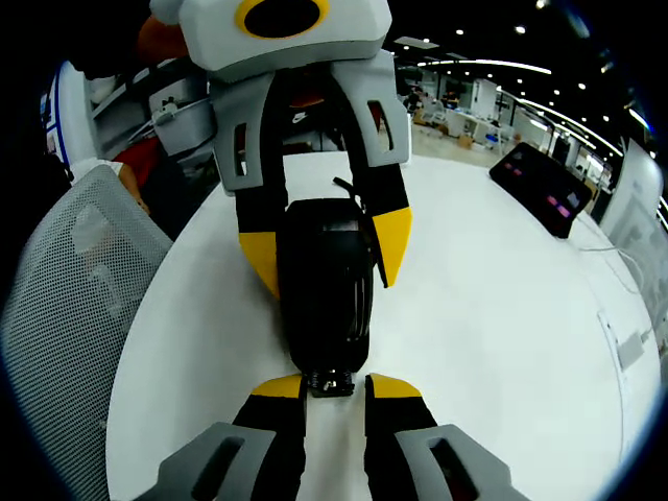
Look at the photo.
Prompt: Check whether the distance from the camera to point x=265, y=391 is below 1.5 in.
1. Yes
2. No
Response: 2

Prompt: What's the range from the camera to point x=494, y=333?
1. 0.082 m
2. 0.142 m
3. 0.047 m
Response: 2

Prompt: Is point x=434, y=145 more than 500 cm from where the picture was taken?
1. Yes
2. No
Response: 2

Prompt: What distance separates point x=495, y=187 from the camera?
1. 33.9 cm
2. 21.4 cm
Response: 1

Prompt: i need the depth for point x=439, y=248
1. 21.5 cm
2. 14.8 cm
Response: 1

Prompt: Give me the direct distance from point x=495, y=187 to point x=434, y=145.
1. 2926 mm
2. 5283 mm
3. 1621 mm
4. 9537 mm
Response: 1

